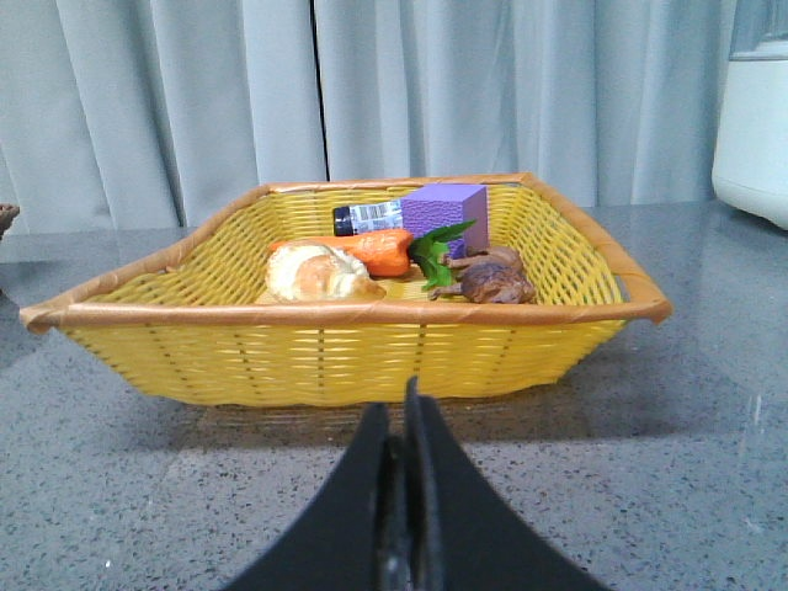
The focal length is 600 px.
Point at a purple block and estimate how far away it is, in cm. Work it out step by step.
Pixel: (434, 206)
Edge pixels: (403, 220), (486, 220)
Size in pixels = 486 - 403 = 83 px
Physical size ≈ 7.7 cm
Depth = focal length * physical size / size in pixels = 600 * 7.7 / 83 = 55.7 cm
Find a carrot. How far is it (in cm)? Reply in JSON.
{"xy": [382, 249], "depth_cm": 50.6}
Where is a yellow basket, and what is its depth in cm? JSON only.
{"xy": [170, 319], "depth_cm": 26.6}
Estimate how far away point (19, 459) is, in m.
0.31
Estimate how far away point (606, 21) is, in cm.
70.6
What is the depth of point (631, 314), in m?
0.26
